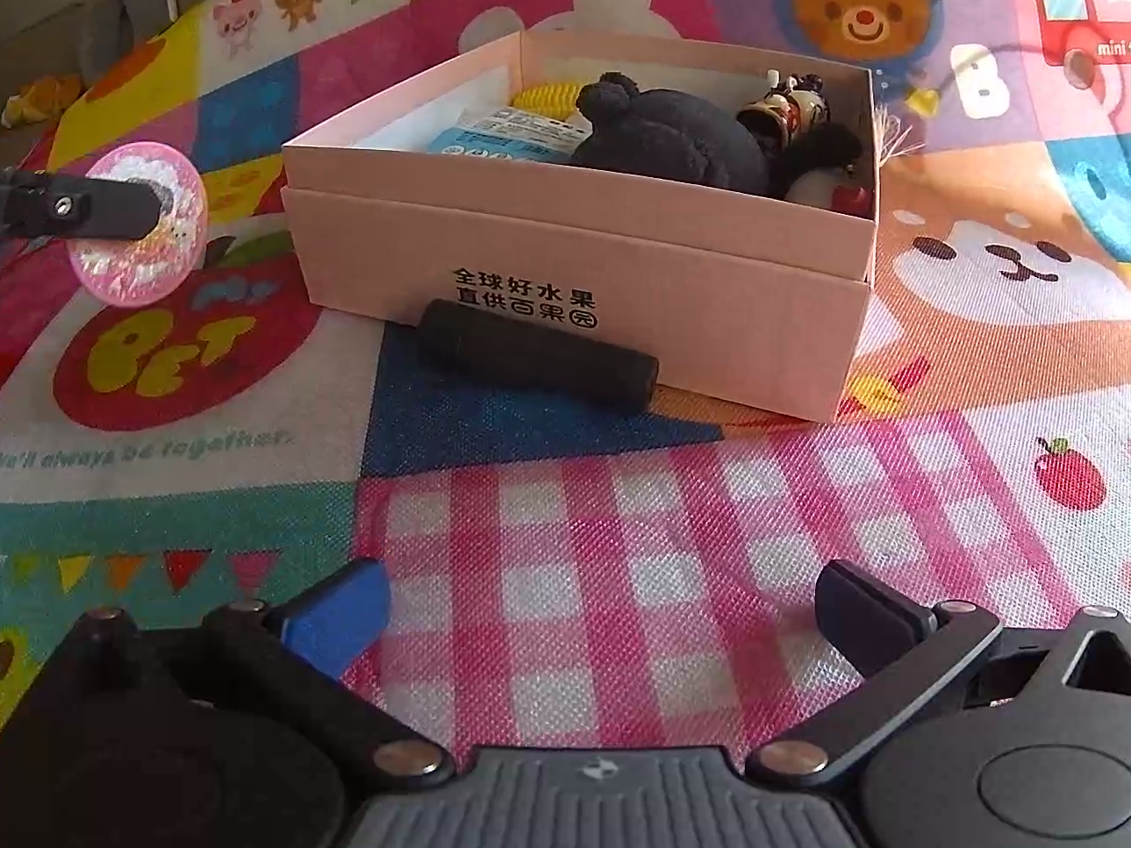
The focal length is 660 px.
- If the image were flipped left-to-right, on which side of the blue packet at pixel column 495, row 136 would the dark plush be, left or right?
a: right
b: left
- b
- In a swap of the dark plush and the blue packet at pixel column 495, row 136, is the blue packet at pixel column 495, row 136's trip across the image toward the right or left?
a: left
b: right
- b
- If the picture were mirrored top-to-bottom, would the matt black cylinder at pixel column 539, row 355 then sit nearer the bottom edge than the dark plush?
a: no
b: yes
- a
